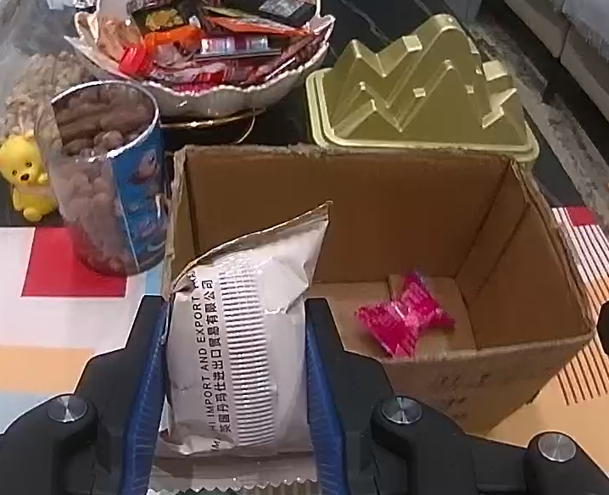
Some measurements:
Q1. Point (406, 310) is how far from the camera?
A1. 38.7cm

Q2. Out of point (356, 202) and point (281, 475), which is closer in?
A2. point (281, 475)

Q3. Quick one: depth of point (283, 459)?
A3. 11.5cm

Q4. Looking at this photo, what's the depth of point (454, 327)?
A4. 42.3cm

Q5. What is the Euclidean distance between point (572, 162) and point (281, 475)?
A5. 134.1cm

Q6. Under 20cm from the camera, point (22, 55)? Answer yes or no.
A6. no

